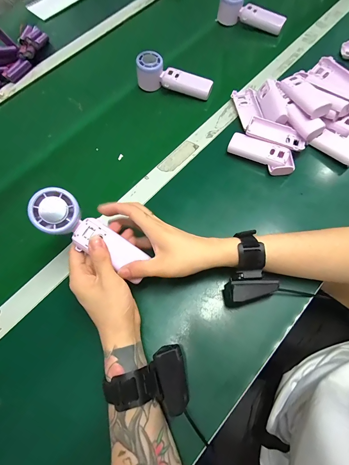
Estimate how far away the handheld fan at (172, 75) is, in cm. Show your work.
Opposite edges: (135, 61), (208, 98)
Actual size ≈ 17.4 cm
Size in the image = sqrt((208 - 135)^2 + (98 - 61)^2) = 82 px
Focal length ≈ 260 px
Distance = focal length * actual size / size in the image = 260 * 17.4 / 82 = 55.2 cm
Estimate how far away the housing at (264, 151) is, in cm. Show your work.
Opposite edges: (228, 145), (294, 167)
Actual size ≈ 12.9 cm
Size in the image = sqrt((294 - 228)^2 + (167 - 145)^2) = 70 px
Distance = focal length * actual size / size in the image = 260 * 12.9 / 70 = 47.9 cm
